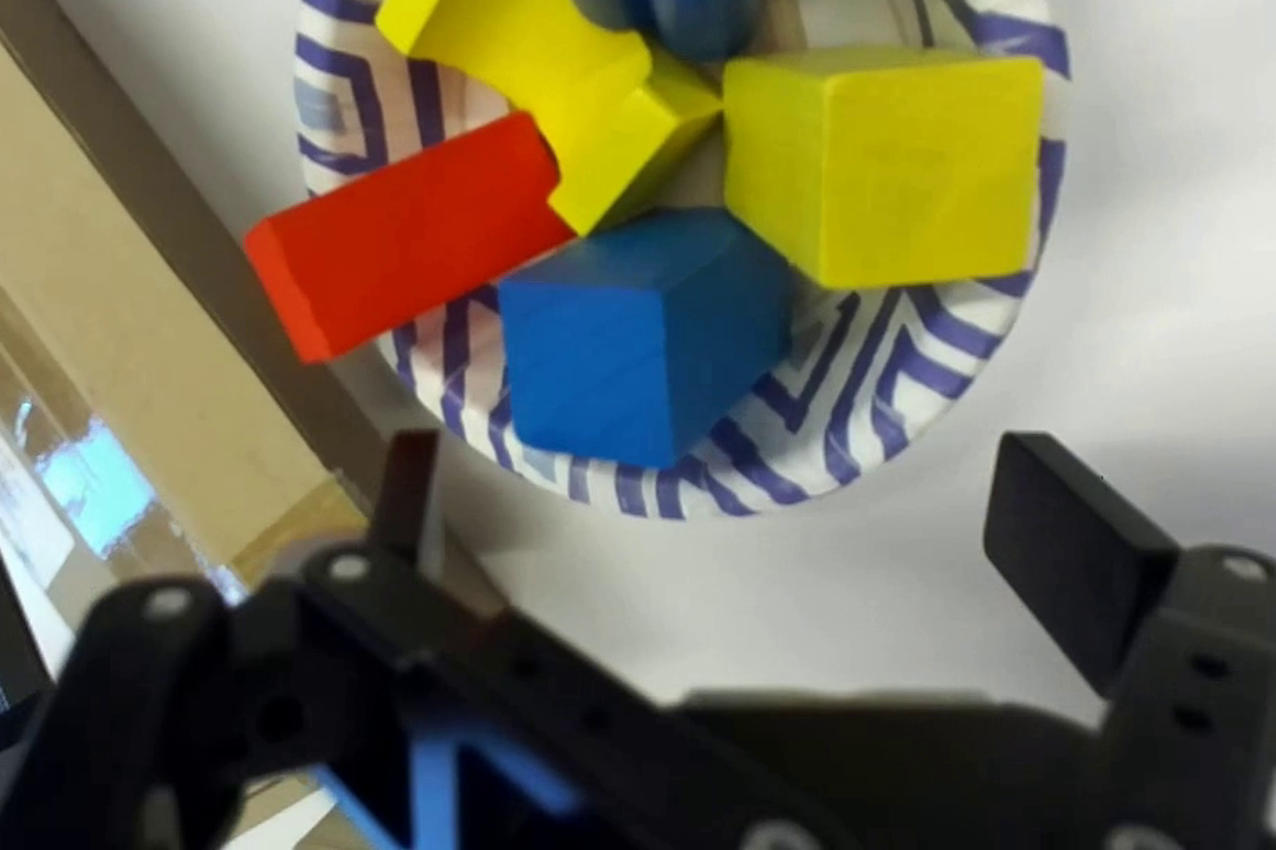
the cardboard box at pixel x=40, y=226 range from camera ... 0.235 meters
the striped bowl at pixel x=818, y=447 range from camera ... 0.176 meters
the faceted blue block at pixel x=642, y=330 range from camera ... 0.151 meters
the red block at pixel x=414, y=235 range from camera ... 0.189 meters
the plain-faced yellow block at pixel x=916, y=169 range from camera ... 0.132 meters
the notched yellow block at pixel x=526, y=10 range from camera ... 0.189 meters
